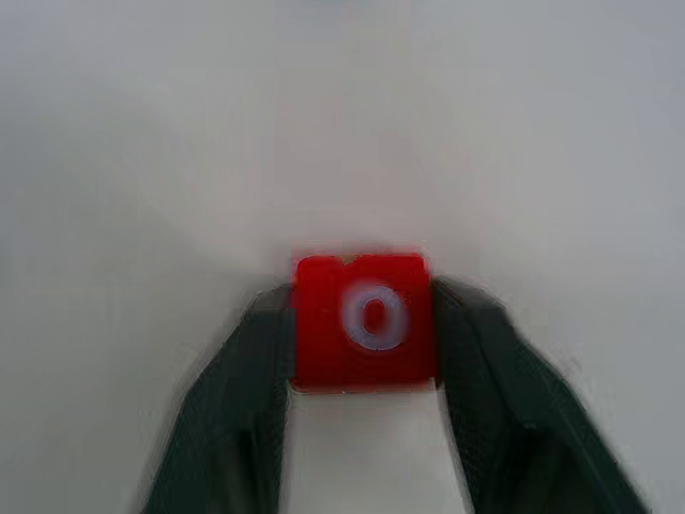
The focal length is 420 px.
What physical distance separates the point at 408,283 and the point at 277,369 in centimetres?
4.0

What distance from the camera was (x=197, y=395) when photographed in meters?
0.07

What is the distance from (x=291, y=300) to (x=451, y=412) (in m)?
0.04

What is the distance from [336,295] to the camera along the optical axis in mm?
96

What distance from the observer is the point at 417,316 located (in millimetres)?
95

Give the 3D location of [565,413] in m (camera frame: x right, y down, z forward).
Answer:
(0.034, 0.023, 0.061)

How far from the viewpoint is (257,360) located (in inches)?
2.72

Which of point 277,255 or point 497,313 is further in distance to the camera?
point 277,255

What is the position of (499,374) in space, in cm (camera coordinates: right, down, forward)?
(2.5, 1.8, 6.4)

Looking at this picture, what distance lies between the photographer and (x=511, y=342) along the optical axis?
0.07 metres

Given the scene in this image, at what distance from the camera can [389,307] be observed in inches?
3.76

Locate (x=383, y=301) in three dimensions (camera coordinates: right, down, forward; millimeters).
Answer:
(11, 10, 96)

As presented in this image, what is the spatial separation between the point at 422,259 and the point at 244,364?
0.160 ft

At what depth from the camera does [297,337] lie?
0.314 feet

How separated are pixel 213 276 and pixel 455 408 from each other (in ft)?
0.22

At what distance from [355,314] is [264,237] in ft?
0.12

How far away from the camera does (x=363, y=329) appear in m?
0.10

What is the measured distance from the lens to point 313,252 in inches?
4.51

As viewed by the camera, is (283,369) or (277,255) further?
(277,255)

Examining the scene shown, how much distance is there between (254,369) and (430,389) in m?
0.04
